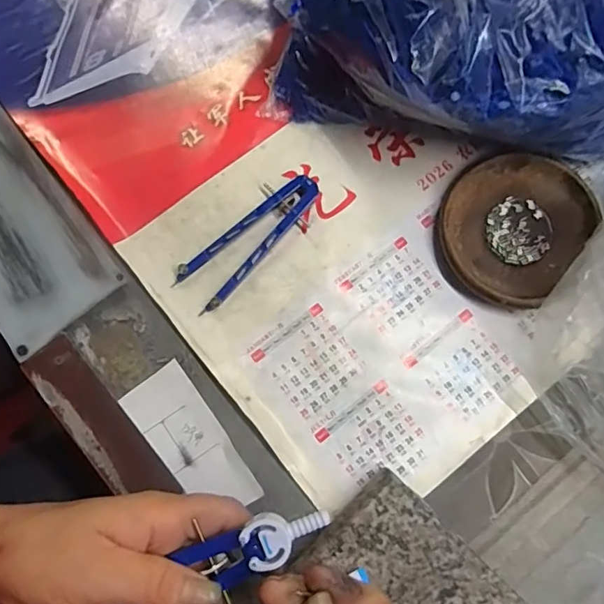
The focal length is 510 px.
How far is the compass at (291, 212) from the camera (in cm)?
37.2
